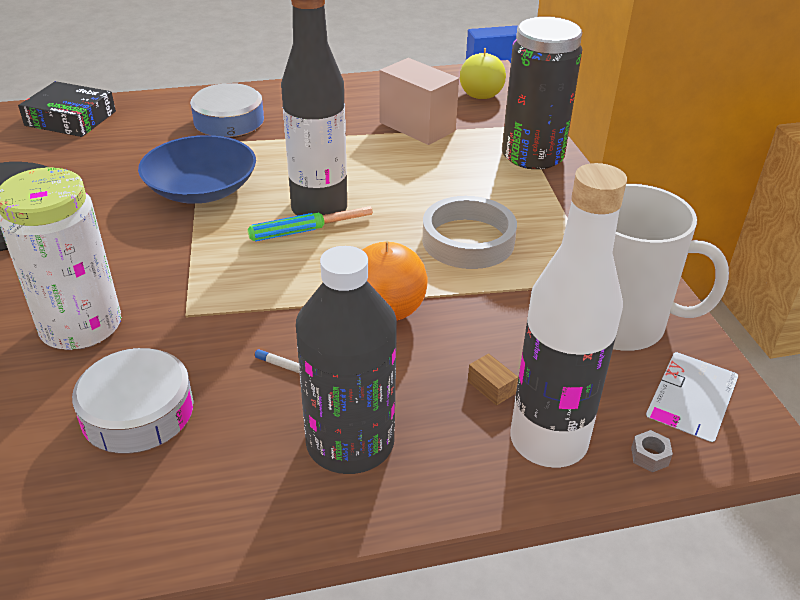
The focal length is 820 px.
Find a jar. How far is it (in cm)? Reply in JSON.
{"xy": [59, 257], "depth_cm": 63.3}
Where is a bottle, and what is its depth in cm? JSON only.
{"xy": [347, 366], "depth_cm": 53.2}
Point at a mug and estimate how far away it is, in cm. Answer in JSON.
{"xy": [657, 264], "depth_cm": 65.0}
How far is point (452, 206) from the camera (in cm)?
84.1
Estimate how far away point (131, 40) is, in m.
3.331
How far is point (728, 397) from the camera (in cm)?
66.6
